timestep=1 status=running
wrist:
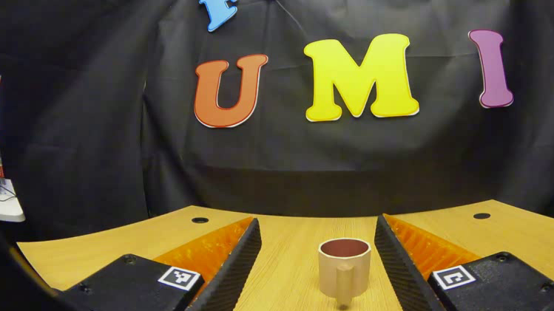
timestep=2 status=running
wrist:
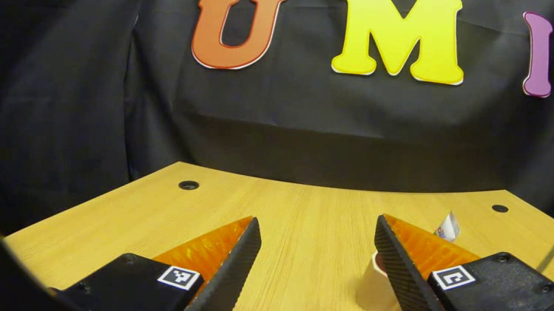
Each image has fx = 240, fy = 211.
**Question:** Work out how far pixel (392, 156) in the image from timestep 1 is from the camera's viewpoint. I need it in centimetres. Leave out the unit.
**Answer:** 84.1

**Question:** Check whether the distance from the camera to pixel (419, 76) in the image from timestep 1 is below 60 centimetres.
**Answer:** no

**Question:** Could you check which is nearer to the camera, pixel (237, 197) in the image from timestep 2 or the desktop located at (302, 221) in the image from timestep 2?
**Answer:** desktop located at (302, 221) in the image from timestep 2

